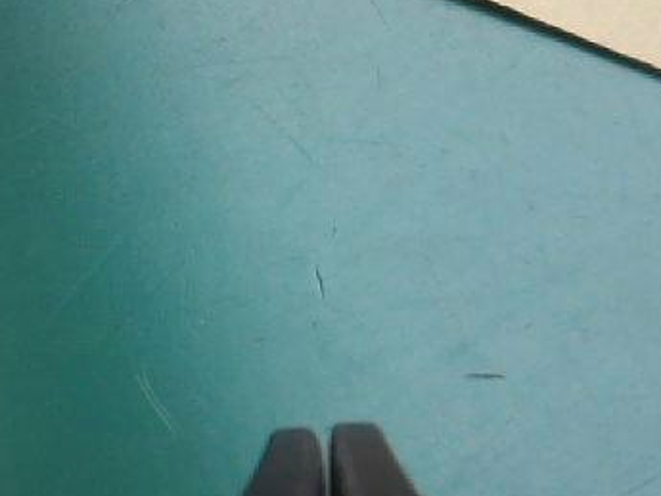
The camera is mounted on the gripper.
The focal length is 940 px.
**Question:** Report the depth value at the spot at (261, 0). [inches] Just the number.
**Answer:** 11.9

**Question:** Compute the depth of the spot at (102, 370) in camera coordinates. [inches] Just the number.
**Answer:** 10.0

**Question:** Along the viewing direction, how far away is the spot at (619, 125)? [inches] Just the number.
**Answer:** 11.0

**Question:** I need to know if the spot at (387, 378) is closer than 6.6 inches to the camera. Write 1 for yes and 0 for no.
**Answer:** 0

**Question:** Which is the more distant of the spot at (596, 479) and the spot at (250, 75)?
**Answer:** spot at (250, 75)

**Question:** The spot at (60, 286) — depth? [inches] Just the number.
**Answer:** 10.4

